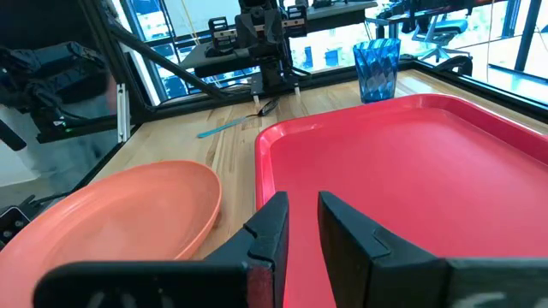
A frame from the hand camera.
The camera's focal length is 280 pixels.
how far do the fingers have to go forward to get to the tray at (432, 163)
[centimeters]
23.6
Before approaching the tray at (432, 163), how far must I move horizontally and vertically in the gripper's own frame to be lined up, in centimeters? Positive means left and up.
(-18.8, -8.1)
